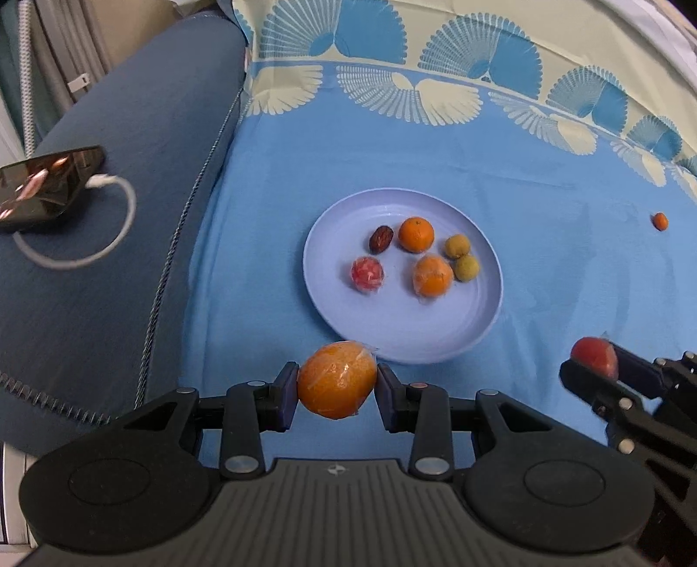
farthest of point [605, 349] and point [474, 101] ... point [474, 101]
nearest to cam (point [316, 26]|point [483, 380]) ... point [483, 380]
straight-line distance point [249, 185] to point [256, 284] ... 5.6 inches
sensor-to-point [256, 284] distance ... 12.3 inches
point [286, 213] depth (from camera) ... 14.2 inches
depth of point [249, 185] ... 14.8 inches
